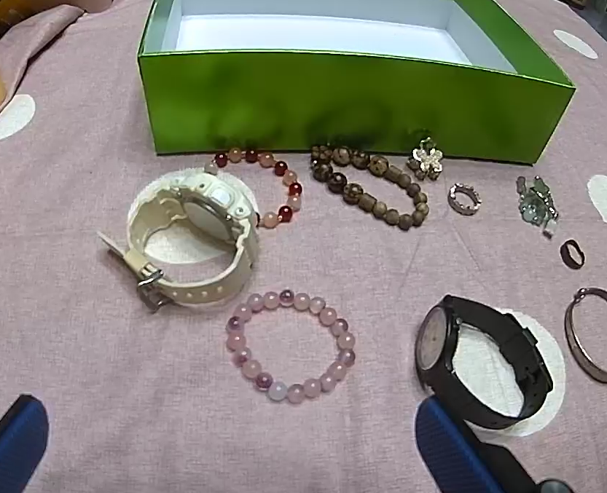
Is the spot at x=519, y=373 nearer the camera than the spot at x=46, y=183 is? Yes.
Is the spot at x=298, y=111 nearer the camera than the spot at x=541, y=36 is? Yes.
Is the spot at x=159, y=47 nearer the camera than the spot at x=148, y=237 is? No.
how far is the spot at x=519, y=373 from the spot at x=159, y=47 in real life About 29.1 centimeters.
Distance, the spot at x=148, y=237 to the spot at x=541, y=36? About 54.8 centimeters.
How far from the camera would you say the spot at x=421, y=319 is? About 22.3 centimeters.
